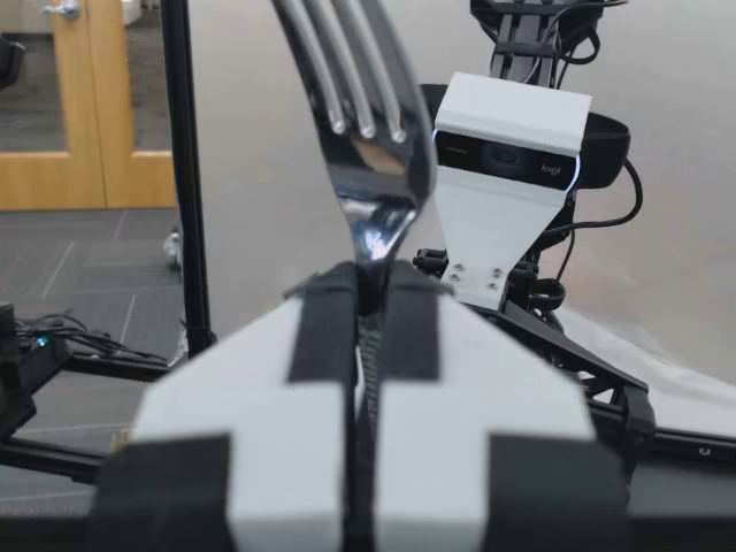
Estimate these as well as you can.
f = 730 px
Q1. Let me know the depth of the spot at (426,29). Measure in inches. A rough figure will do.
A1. 29 inches, roughly.

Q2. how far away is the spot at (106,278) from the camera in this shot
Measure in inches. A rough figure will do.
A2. It's 116 inches away.

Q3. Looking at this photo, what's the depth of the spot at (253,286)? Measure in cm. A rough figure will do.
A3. It's about 80 centimetres away.

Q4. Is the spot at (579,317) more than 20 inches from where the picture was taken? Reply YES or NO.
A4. YES

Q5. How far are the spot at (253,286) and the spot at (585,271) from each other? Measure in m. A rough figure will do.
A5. ~0.42 metres

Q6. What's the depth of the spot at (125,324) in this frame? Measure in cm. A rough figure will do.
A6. 257 centimetres from the camera.

